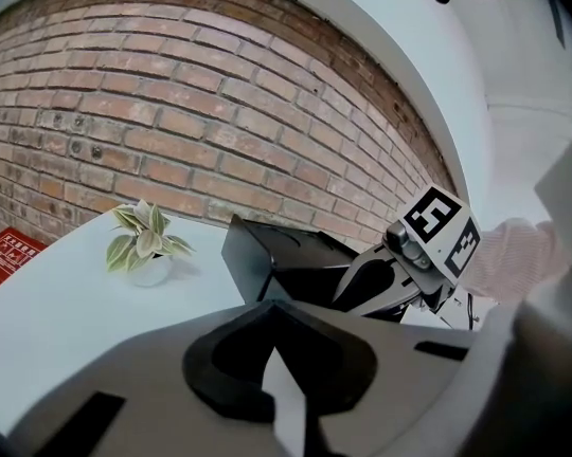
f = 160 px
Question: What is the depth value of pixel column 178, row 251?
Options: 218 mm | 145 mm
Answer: 145 mm

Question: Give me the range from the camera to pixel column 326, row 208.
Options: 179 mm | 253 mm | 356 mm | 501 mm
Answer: 501 mm

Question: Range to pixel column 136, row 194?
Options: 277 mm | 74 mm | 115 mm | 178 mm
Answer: 277 mm

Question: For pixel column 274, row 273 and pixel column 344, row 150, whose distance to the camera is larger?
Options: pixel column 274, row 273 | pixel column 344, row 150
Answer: pixel column 344, row 150

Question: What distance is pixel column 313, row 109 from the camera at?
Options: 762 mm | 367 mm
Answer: 367 mm

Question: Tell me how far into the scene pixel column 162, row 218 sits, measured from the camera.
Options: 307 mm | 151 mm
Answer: 151 mm

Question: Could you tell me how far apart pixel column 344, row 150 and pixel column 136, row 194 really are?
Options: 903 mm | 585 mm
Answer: 585 mm

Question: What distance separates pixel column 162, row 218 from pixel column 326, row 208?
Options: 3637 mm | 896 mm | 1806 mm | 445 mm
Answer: 445 mm

